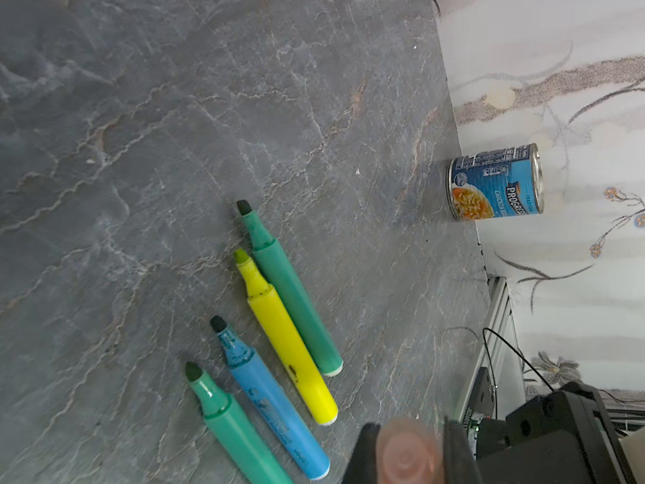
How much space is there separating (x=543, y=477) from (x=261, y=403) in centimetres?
14.0

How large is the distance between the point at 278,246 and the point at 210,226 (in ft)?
0.117

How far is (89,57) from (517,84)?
0.540 m

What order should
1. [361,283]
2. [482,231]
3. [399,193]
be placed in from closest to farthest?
[361,283] < [399,193] < [482,231]

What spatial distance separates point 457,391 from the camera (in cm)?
44.0

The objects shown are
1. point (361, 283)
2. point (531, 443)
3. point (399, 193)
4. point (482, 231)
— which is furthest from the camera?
point (482, 231)

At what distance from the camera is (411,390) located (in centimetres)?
35.2

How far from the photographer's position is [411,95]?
1.277 ft

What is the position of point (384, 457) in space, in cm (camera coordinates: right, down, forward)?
(1.4, 4.2, 7.7)

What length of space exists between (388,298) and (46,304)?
23.5 cm

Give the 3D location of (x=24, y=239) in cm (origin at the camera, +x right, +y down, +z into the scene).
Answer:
(-9.7, -0.1, 15.3)

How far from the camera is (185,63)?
0.198 m

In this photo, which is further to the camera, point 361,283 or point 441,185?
point 441,185

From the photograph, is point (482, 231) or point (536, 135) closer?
point (536, 135)

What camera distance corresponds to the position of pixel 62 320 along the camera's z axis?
0.159m

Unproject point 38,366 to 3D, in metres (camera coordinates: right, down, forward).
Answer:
(-0.092, 0.039, 0.154)

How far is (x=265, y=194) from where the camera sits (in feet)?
0.759

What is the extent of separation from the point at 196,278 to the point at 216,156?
5.9 centimetres

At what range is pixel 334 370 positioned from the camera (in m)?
0.251

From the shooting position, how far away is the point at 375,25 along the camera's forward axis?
0.339 metres

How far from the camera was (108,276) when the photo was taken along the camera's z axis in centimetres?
17.0

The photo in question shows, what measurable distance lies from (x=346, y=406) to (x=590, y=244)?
516 millimetres

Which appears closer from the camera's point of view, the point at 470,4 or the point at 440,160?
the point at 440,160
